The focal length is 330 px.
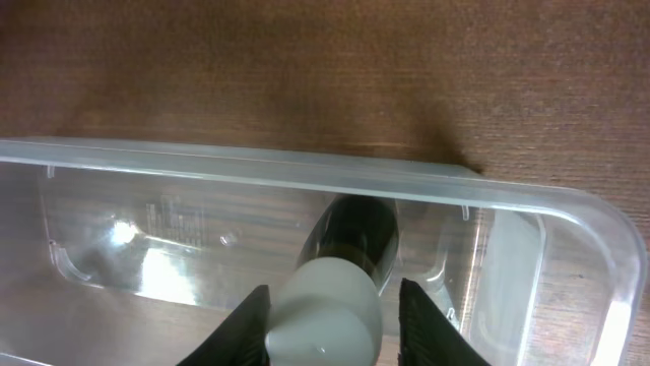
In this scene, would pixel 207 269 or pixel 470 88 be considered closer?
pixel 470 88

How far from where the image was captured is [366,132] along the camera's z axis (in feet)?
0.603

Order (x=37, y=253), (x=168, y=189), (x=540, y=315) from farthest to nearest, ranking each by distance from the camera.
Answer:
(x=37, y=253) > (x=168, y=189) > (x=540, y=315)

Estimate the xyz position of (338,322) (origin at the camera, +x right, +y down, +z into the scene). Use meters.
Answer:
(0.004, 0.032, 0.075)

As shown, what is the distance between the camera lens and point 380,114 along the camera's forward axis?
0.180 m

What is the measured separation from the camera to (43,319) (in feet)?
0.883

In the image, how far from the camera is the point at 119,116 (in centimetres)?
21.6

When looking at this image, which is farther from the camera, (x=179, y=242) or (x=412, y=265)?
(x=179, y=242)

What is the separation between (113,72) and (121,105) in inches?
0.82

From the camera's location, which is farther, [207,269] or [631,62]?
[207,269]

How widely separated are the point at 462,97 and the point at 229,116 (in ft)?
0.434

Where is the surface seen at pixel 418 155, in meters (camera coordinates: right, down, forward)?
(0.053, -0.015, 0.180)

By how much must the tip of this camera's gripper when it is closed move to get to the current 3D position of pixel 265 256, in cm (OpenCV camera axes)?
(-3.6, 1.4, 11.9)

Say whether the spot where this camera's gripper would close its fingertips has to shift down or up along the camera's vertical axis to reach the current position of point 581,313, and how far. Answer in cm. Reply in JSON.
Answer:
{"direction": "down", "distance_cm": 3.7}

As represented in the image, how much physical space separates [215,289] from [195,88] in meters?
0.134

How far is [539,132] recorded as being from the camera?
0.544 feet

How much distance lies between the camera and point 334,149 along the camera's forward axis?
19.0 cm

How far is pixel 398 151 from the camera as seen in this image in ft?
0.597

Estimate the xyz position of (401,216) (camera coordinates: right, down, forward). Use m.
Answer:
(0.046, 0.020, 0.190)

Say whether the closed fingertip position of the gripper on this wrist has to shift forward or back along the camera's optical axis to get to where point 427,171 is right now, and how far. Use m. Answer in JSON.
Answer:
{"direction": "forward", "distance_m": 0.083}

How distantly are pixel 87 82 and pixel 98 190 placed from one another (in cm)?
7.4

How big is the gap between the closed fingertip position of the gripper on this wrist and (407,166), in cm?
10.9

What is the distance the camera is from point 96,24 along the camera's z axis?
8.16 inches

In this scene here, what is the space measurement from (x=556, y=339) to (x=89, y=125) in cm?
31.9

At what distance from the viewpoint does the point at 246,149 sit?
0.661ft

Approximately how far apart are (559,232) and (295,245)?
0.146 meters

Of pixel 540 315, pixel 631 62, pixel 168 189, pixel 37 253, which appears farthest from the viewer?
pixel 37 253
